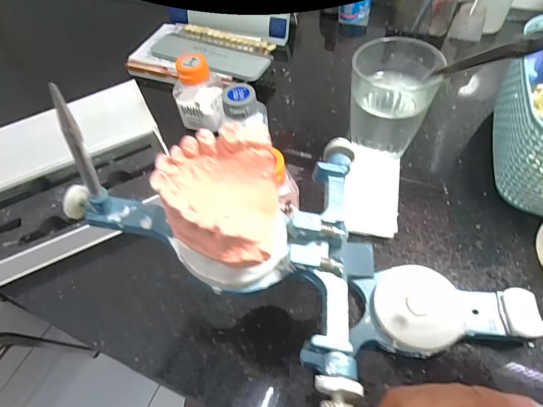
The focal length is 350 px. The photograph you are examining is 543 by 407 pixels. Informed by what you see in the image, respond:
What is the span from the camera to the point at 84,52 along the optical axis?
3.671 feet

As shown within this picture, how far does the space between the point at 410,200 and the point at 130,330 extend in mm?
250

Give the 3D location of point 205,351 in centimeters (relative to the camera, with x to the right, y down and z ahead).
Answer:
(-4.7, 10.5, 24.8)

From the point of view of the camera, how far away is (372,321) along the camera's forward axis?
0.240 m

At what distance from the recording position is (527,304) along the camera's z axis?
0.757 feet

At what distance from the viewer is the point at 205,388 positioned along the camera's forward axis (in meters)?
0.234

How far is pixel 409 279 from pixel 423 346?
4.4 centimetres

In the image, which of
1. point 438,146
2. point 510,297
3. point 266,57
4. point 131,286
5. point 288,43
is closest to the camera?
point 510,297

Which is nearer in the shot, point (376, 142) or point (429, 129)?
point (376, 142)

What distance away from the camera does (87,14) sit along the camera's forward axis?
107.7 cm

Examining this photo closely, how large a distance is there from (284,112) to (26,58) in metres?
0.830

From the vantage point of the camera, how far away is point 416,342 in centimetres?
22.6

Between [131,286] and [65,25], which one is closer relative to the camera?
[131,286]

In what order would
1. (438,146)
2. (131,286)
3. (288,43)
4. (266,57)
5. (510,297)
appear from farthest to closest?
(288,43)
(266,57)
(438,146)
(131,286)
(510,297)

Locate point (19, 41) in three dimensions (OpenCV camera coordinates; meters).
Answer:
(-0.698, -0.450, 0.962)

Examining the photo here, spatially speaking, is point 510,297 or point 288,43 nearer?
point 510,297

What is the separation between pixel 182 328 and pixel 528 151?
11.06 inches

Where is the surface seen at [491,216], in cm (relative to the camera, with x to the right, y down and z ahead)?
(18.1, 1.1, 29.2)

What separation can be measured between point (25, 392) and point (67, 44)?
1015 mm

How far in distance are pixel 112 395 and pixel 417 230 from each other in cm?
95.1

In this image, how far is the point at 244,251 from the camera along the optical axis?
13.9 cm

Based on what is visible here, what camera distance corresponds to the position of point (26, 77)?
102.5 cm

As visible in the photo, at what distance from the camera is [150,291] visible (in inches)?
10.85
